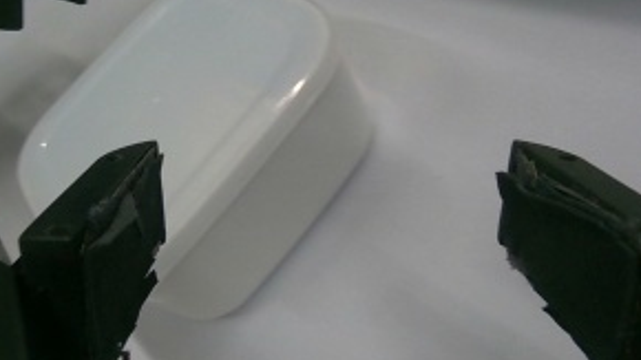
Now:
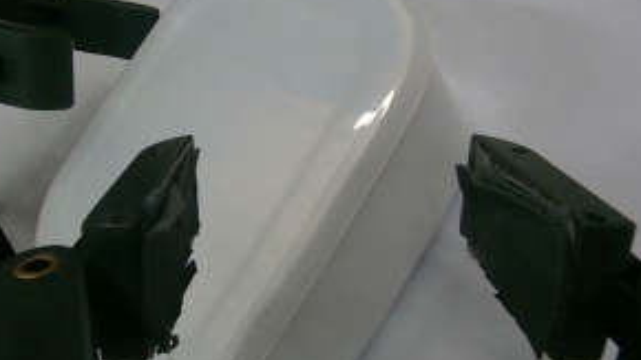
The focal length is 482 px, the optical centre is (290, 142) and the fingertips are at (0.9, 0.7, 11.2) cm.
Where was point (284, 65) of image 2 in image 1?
[234, 52]
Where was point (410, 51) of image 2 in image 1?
[322, 55]
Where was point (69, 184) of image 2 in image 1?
[46, 135]
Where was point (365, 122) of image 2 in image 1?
[279, 104]
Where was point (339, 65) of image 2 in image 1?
[271, 58]
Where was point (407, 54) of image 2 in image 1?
[320, 56]
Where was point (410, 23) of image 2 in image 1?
[327, 34]
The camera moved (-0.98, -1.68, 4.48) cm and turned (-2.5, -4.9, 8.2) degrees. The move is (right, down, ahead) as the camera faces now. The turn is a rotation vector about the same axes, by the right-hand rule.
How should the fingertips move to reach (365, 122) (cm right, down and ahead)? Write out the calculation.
Same point in image 1: (279, 104)
Lens distortion: small
With the camera's turn undone = (279, 104) rotated by (2.5, 4.9, -8.2) degrees = (313, 82)
Shift in x = 313 − 365 = -52 px
Pixels from centre = 313 − 290 = 23 px
Depth = (focal length × move right − pixels from centre × move ahead) / shift = (482 × (-0.98) − 23 × 4.48) / (-52) = (-472.36 − 103.04) / (-52) = -575.4 / (-52) = 11.1 cm
Right of the camera = (x − centre x) × depth / focal length = (365 − 290) × 11.1 / 482 = 1.7 cm
Down from the camera = (y − centre y) × depth / focal length = (122 − 142) × 11.1 / 482 = -0.5 cm
From the fingertips = (right, down, depth) − fingertips = (1.7, -0.5, 11.1) − (0.9, 0.7, 11.2) = (0.8, -1.2, -0.1) cm
Between the fingers? maybe
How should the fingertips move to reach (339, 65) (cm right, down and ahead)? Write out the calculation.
Same point in image 1: (271, 58)
Lens distortion: small
With the camera's turn undone = (271, 58) rotated by (2.5, 4.9, -8.2) degrees = (299, 37)
Shift in x = 299 − 339 = -40 px
Pixels from centre = 299 − 290 = 9 px
Depth = (focal length × move right − pixels from centre × move ahead) / shift = (482 × (-0.98) − 9 × 4.48) / (-40) = (-472.36 − 40.32) / (-40) = -512.68 / (-40) = 12.8 cm
Right of the camera = (x − centre x) × depth / focal length = (339 − 290) × 12.8 / 482 = 1.3 cm
Down from the camera = (y − centre y) × depth / focal length = (65 − 142) × 12.8 / 482 = -2.0 cm
From the fingertips = (right, down, depth) − fingertips = (1.3, -2.0, 12.8) − (0.9, 0.7, 11.2) = (0.4, -2.7, 1.6) cm
Between the fingers? no
